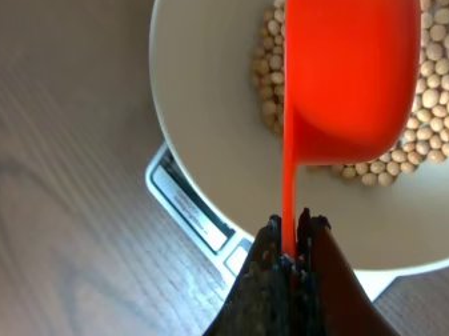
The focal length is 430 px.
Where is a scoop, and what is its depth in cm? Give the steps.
Location: (352, 39)
Edge pixels: (285, 87), (413, 90)
Span in pixels = sqrt((413 - 285)**2 + (90 - 87)**2) = 128 px
Physical span ~ 2.9 cm
Distance from the camera = focal length * physical span / span in pixels = 430 * 2.9 / 128 = 9.7 cm
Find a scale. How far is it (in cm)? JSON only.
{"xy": [224, 244], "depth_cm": 26.1}
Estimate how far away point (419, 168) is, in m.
0.20
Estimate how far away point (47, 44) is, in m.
0.35
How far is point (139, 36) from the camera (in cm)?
31.4
